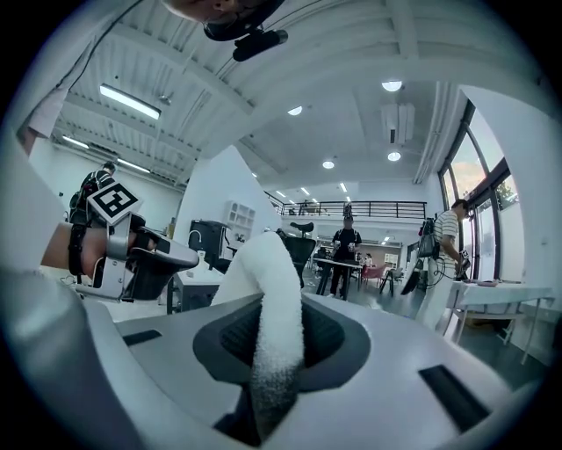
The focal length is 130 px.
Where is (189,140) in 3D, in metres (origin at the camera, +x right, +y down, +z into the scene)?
(-2.100, -1.871, 2.265)

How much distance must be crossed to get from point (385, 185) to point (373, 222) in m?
2.062

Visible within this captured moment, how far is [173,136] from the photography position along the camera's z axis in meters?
2.112

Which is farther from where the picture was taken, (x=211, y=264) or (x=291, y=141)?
(x=291, y=141)

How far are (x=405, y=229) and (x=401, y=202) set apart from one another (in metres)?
1.228

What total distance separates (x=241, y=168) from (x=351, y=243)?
155.91 inches

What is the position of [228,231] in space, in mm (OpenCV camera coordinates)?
(-1174, 153, 2689)

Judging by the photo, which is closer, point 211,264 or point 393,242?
point 211,264

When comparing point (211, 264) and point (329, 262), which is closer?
point (211, 264)

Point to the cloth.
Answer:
(274, 299)

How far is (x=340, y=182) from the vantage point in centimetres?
671.4

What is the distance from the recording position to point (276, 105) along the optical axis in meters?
1.318

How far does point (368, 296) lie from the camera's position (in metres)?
2.916

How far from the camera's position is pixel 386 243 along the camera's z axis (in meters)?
5.329

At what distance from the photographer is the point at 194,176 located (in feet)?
8.130

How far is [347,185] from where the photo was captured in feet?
22.479

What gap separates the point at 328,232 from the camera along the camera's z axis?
273.91 inches

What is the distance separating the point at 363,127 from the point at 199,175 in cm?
589.7
